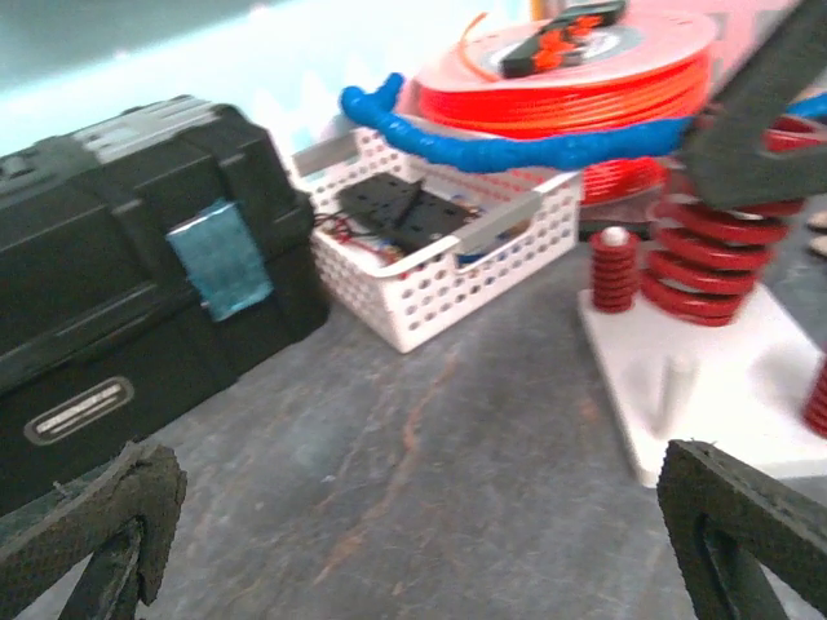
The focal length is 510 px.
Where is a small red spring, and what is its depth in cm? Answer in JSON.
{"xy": [614, 270], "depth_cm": 33.8}
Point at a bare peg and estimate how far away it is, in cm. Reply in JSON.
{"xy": [671, 385], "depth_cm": 25.2}
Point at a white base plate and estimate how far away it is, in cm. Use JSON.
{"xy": [737, 389], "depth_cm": 28.6}
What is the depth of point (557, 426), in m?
0.31
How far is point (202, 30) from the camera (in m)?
0.48
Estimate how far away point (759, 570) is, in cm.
8.1
